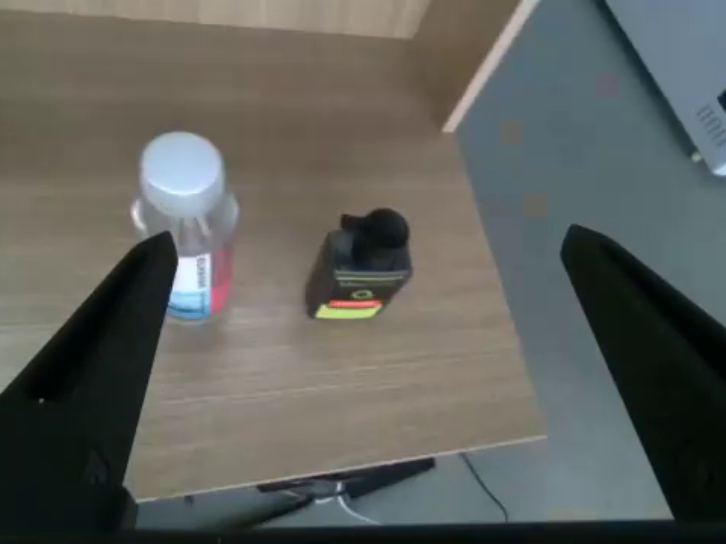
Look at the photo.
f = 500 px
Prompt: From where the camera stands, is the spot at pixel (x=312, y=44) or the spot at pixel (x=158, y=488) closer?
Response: the spot at pixel (x=158, y=488)

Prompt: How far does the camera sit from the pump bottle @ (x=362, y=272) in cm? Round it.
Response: approx. 37 cm

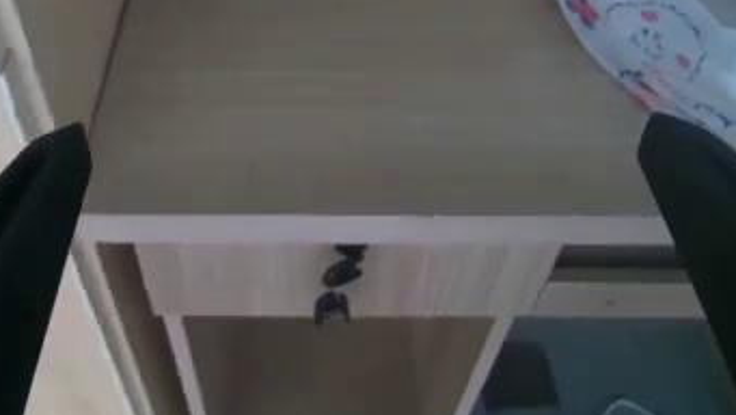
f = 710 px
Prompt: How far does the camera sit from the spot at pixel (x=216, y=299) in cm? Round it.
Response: approx. 52 cm

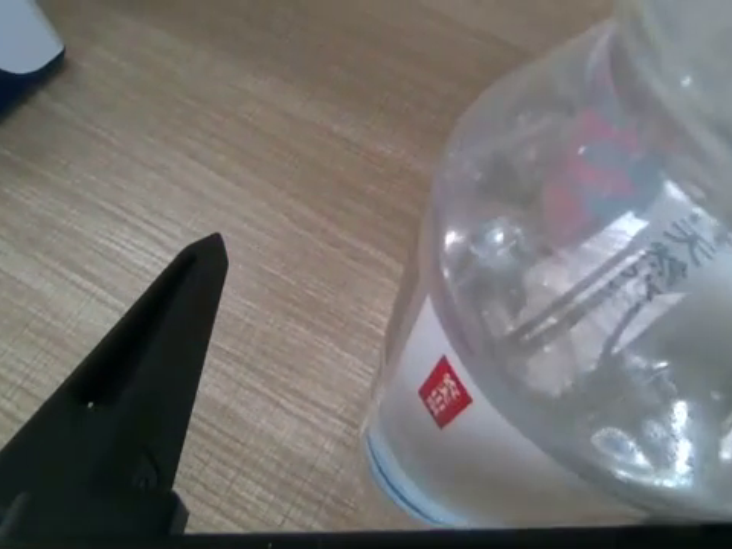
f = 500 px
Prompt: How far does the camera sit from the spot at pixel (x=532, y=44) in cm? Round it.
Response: approx. 28 cm

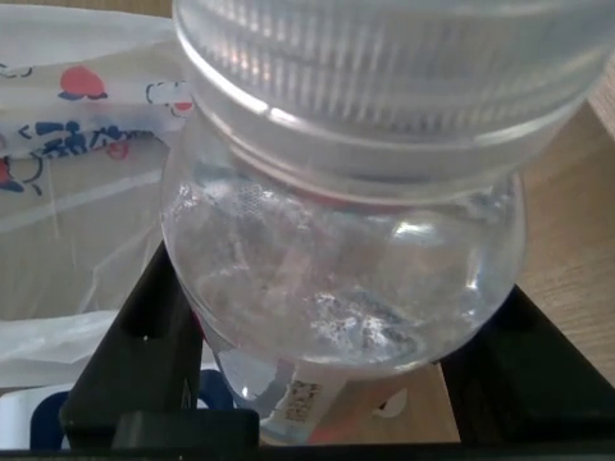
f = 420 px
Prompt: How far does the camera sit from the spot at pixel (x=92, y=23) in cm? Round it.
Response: approx. 24 cm

